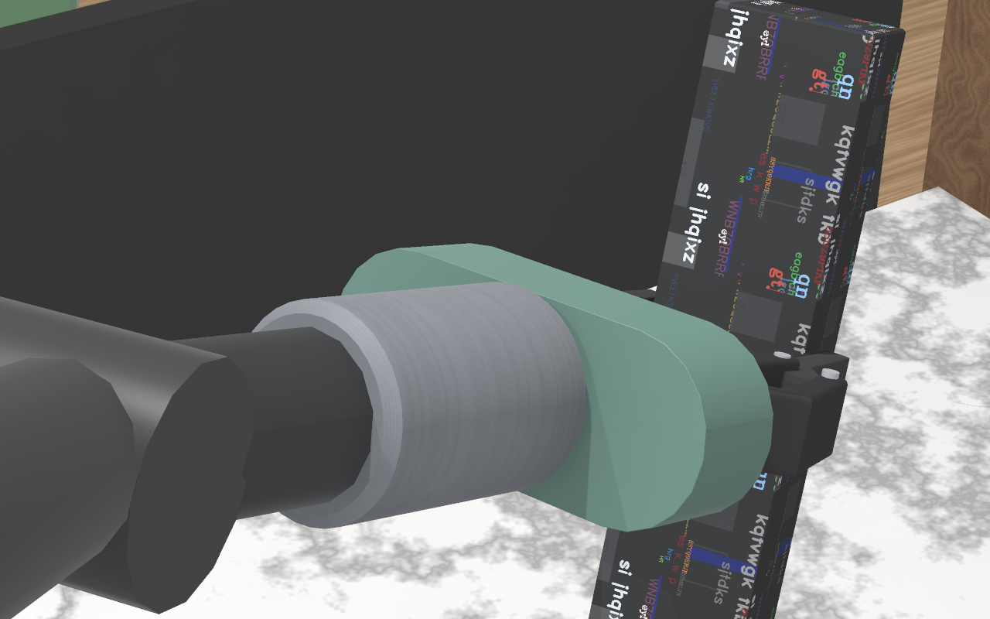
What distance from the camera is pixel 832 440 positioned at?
0.63m

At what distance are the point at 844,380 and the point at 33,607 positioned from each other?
51.0cm

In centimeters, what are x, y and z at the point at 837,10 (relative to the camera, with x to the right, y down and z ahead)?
(18.8, -16.4, 133.5)

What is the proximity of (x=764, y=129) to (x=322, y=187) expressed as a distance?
1.828 feet

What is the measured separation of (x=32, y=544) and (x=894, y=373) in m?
0.87

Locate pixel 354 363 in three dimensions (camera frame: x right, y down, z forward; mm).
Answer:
(-31, 12, 531)

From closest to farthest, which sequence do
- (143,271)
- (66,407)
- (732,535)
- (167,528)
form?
1. (66,407)
2. (167,528)
3. (732,535)
4. (143,271)

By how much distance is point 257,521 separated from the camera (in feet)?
3.57

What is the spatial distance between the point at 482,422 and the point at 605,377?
0.04m

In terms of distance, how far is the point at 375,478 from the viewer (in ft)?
1.74

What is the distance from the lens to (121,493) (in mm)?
441

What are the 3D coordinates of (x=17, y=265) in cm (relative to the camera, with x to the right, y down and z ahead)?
(-21.8, -2.0, 110.7)

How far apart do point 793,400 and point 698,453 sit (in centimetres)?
4.5

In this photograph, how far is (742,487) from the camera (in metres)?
0.59

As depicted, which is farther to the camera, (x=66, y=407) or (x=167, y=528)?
(x=167, y=528)

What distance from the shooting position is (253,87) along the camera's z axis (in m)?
1.13

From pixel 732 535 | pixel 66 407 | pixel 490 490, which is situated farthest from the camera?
pixel 732 535

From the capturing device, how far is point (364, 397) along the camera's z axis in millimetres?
529

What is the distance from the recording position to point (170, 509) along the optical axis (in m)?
0.47

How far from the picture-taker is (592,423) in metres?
0.58

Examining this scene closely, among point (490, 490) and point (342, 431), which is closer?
point (342, 431)

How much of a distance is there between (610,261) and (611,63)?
123 millimetres

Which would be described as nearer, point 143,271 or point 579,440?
point 579,440
